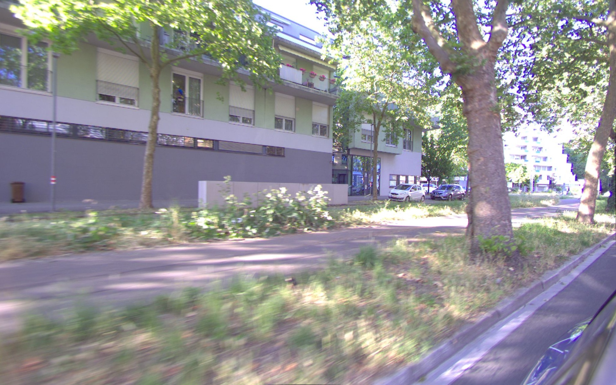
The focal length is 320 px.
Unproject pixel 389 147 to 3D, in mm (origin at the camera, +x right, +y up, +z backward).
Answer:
(8596, 4006, -31852)

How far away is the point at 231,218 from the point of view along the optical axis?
7477 mm

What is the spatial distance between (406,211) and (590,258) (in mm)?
5641

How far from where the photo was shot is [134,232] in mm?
6203

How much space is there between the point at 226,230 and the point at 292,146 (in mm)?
18405

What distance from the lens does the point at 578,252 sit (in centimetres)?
715

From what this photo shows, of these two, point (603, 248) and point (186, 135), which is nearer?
point (603, 248)

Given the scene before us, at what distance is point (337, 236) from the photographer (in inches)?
286

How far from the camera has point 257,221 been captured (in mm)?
8111

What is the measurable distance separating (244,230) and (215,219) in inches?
33.9

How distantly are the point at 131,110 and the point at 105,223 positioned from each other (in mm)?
13356

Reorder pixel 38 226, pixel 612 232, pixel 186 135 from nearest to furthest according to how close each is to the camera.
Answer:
pixel 38 226
pixel 612 232
pixel 186 135

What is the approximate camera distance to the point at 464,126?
1241 inches

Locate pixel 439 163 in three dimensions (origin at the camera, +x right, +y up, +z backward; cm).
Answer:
(1744, 312, -4099)

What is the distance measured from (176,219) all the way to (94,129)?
15.5 metres

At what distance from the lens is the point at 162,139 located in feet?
61.4

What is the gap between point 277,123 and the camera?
24512mm

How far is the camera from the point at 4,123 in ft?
47.1

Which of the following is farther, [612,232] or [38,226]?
[612,232]

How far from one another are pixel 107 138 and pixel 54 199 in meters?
3.80

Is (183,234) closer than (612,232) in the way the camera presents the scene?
Yes

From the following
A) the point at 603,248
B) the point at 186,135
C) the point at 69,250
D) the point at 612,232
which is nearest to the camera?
the point at 69,250

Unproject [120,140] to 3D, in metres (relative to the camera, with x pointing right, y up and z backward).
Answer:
(-10.03, 2.55, -17.44)
